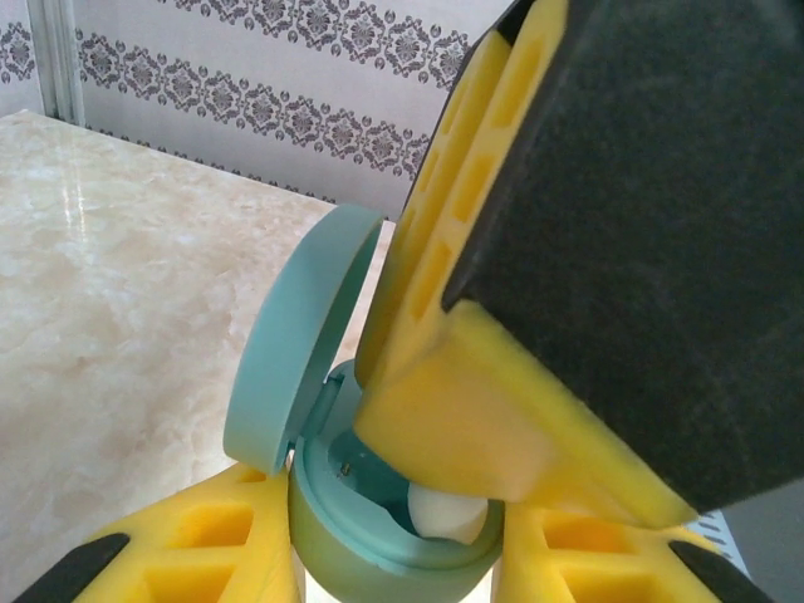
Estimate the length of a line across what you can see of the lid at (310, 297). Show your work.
Physical span ≈ 4.7 cm
Edge pixels: (247, 463), (346, 205)
Span in pixels = √((346 − 247)² + (463 − 205)²) = 276 px
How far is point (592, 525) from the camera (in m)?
0.068
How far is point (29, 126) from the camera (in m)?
0.639
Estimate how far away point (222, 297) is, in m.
0.464
